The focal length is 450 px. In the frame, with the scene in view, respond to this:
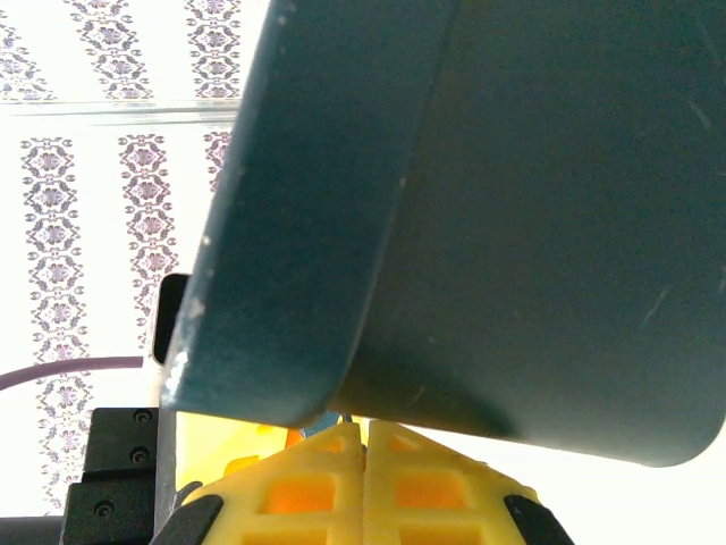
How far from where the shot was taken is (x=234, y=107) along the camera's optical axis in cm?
75.8

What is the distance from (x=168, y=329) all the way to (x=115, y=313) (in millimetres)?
557

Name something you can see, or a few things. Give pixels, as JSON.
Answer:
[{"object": "key", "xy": [345, 418]}]

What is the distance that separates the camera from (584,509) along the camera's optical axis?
15.6 cm

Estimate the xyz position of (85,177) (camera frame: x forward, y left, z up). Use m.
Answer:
(0.694, 0.436, 0.156)

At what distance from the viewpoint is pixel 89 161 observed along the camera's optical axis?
0.701 meters

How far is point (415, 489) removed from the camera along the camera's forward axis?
72 millimetres

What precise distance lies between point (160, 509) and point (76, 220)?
69.2 centimetres

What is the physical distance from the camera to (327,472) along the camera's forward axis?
7.1 centimetres

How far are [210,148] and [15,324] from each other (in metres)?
0.393

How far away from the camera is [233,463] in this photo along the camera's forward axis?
0.355 feet

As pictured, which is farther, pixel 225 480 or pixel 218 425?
pixel 218 425

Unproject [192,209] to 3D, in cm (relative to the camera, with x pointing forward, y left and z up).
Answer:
(73.0, 28.1, 11.1)

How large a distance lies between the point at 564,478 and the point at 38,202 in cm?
78.0

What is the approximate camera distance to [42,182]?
67.5 cm

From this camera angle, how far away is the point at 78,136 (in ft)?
2.312

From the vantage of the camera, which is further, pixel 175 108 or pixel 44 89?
pixel 175 108

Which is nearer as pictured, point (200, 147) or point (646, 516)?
point (646, 516)
